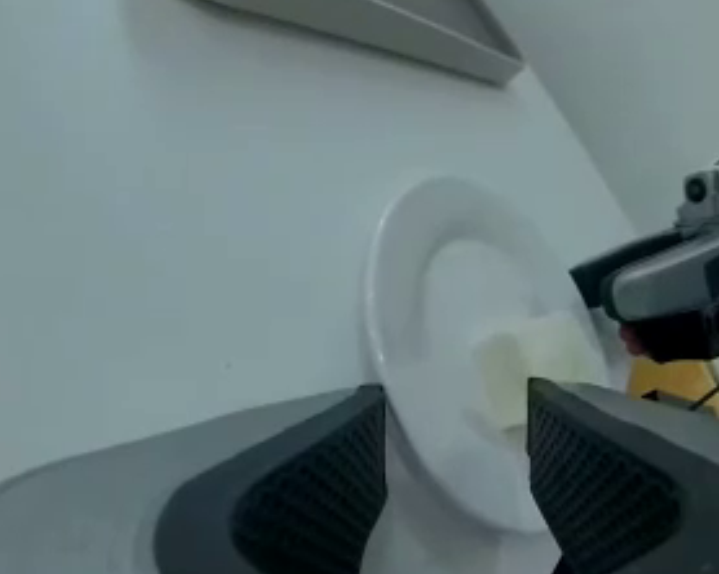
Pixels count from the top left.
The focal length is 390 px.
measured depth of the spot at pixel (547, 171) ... 29 cm
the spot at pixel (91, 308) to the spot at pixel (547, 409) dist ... 12 cm
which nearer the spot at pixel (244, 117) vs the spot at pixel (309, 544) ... the spot at pixel (309, 544)
